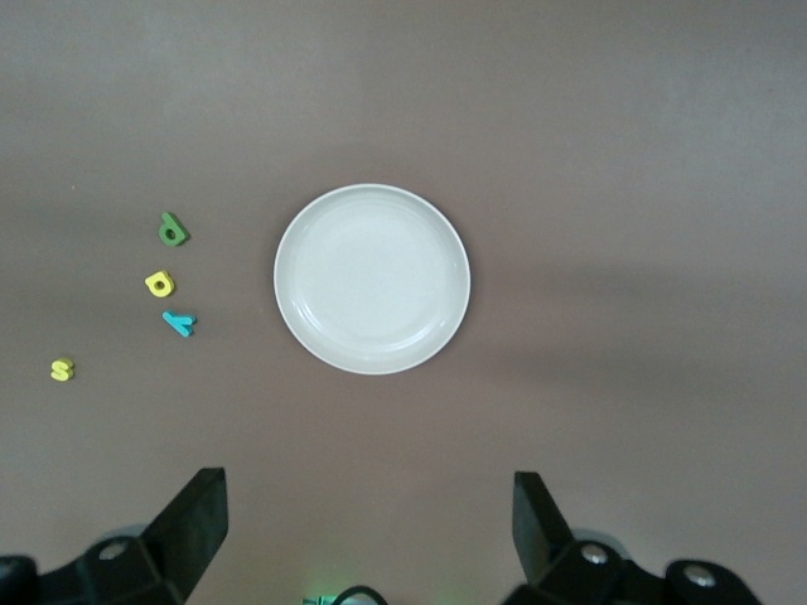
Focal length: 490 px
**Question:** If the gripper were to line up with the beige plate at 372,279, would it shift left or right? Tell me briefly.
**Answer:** From the hand's current position, the beige plate at 372,279 is to the left.

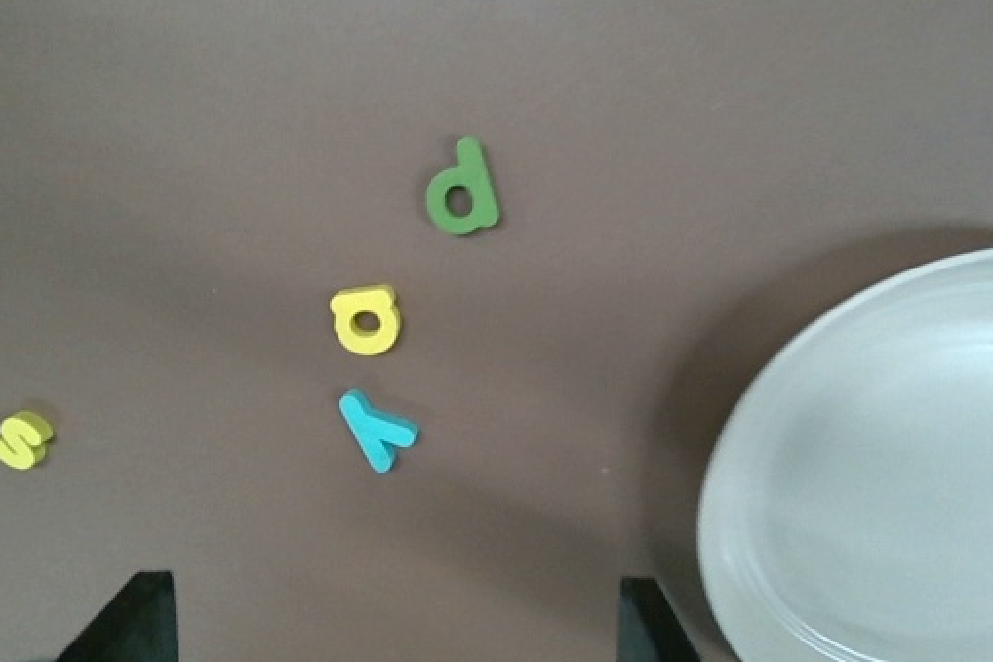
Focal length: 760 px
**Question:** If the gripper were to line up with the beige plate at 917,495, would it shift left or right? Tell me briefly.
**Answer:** From the hand's current position, the beige plate at 917,495 is to the right.

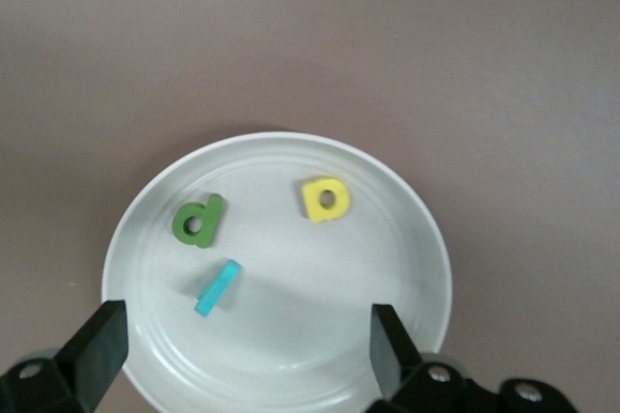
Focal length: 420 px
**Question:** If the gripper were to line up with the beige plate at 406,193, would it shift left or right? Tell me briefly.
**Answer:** From the hand's current position, the beige plate at 406,193 is to the right.

